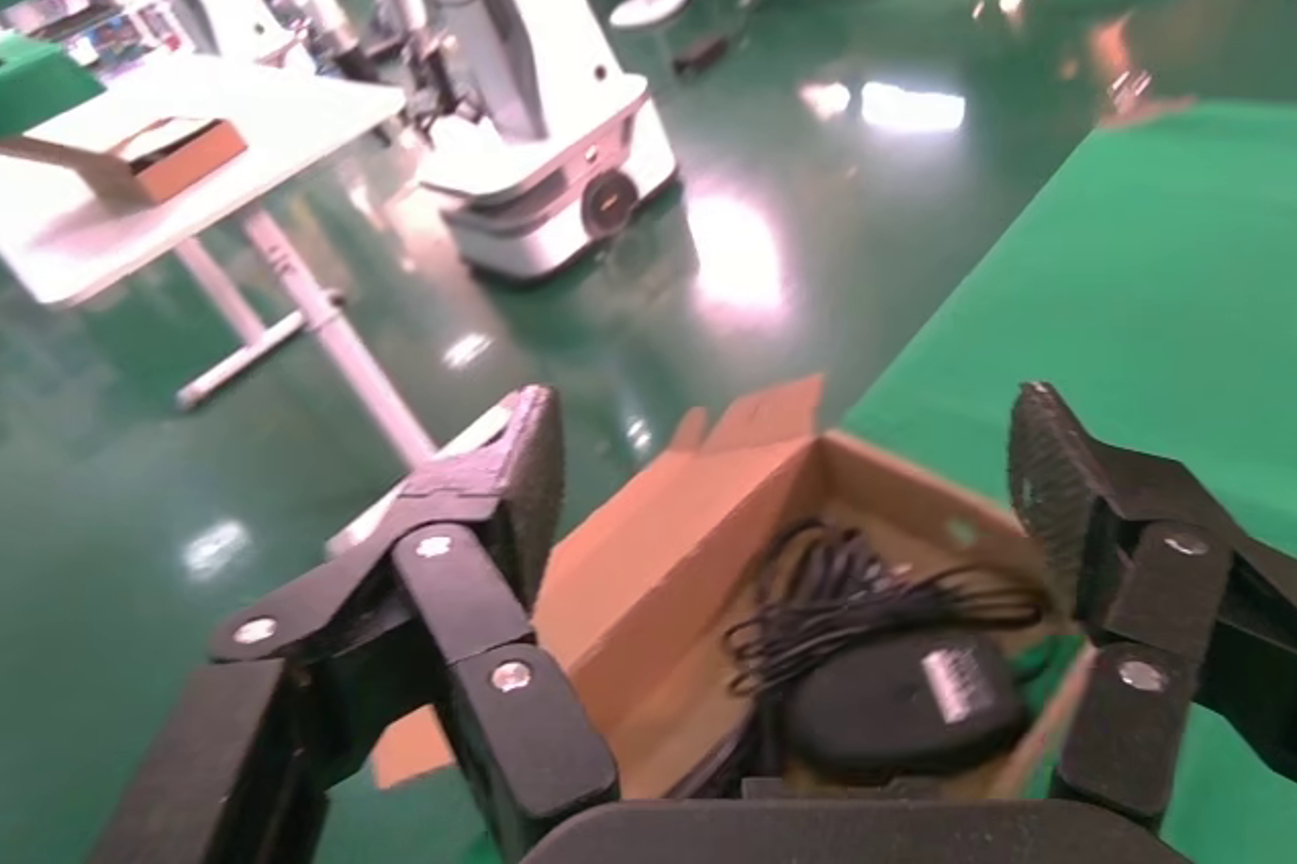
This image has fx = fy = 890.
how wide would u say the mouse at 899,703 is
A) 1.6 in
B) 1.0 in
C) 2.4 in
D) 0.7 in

C) 2.4 in

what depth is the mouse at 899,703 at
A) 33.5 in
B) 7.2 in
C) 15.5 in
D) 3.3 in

C) 15.5 in

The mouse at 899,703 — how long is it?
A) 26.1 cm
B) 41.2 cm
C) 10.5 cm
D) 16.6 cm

C) 10.5 cm

